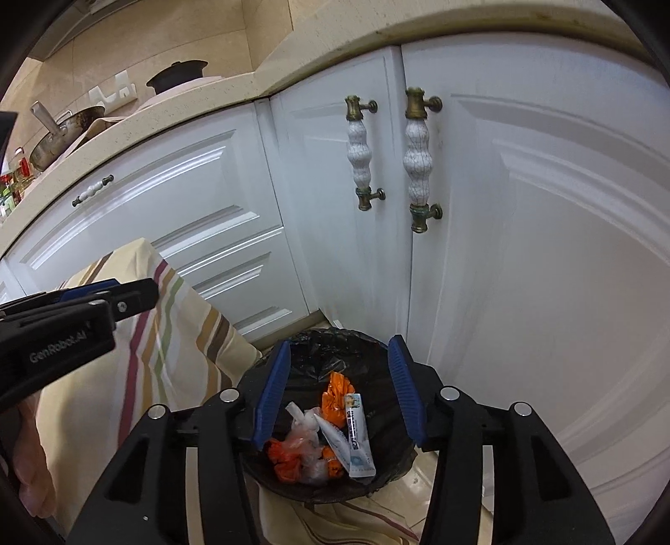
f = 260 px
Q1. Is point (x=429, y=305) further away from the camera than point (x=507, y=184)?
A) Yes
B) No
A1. A) Yes

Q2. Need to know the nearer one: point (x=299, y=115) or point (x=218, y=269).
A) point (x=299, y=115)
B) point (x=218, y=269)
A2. A) point (x=299, y=115)

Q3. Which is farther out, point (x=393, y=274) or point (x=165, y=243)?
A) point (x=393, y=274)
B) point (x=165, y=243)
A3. B) point (x=165, y=243)

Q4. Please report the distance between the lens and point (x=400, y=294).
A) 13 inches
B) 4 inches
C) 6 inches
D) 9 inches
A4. A) 13 inches

